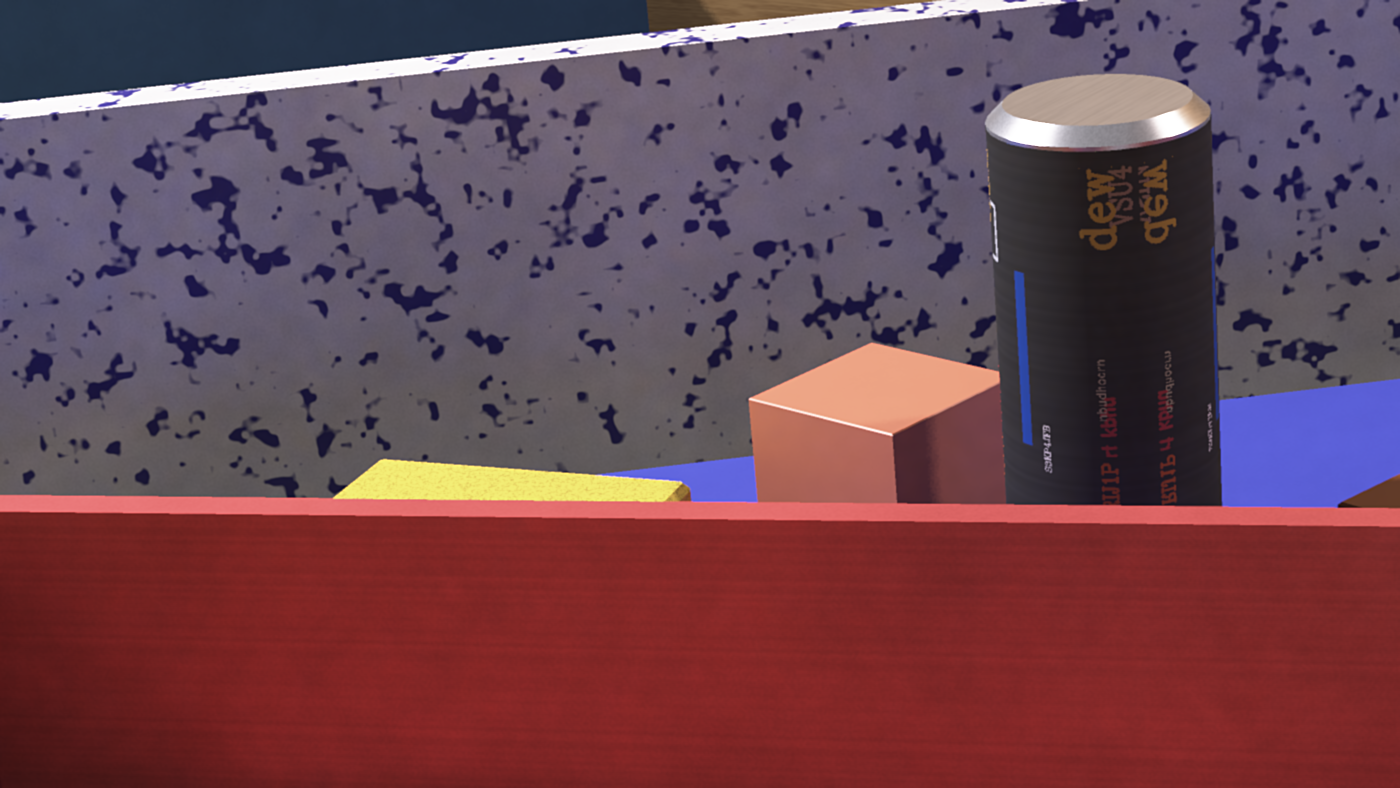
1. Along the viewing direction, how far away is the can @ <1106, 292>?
That's 0.712 m.
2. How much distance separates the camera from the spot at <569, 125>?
Looks like 0.937 m.
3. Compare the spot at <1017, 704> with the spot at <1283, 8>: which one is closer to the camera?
That would be the spot at <1017, 704>.
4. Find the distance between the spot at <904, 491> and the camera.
About 0.772 m.
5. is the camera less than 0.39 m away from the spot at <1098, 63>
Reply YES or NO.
NO.
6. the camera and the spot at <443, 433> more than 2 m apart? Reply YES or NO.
NO.
